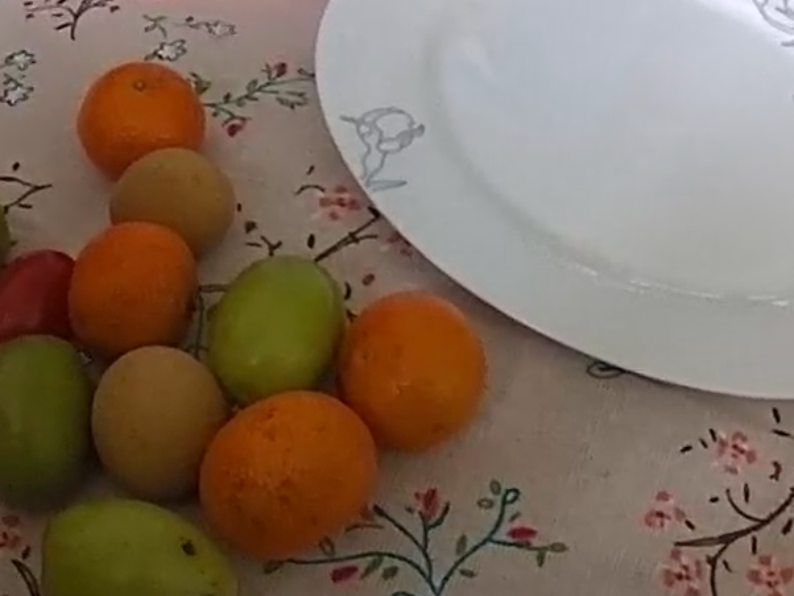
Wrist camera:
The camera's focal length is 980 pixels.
By my estimate, the small orange at (289, 467) is 0.175 m from the camera.
The estimated width of the small orange at (289, 467) is 0.034 m.
